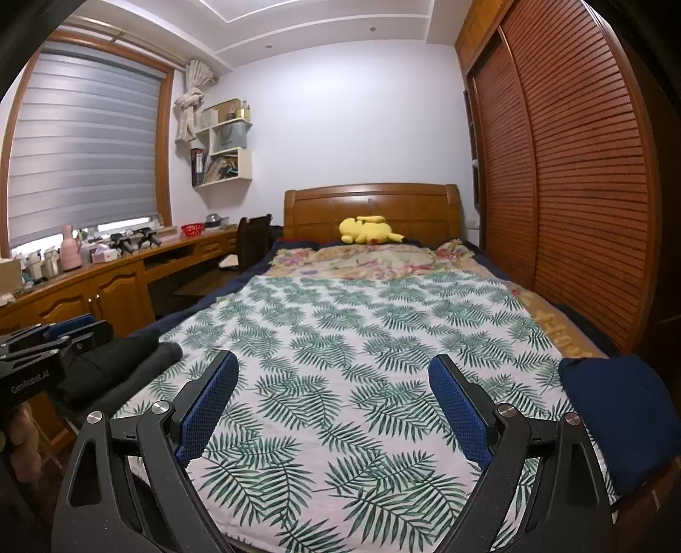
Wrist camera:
the point at (220,142) z-depth	1.98 m
leaf-print sheet visible	yes
the point at (349,279) vs the point at (203,440) closest	the point at (203,440)
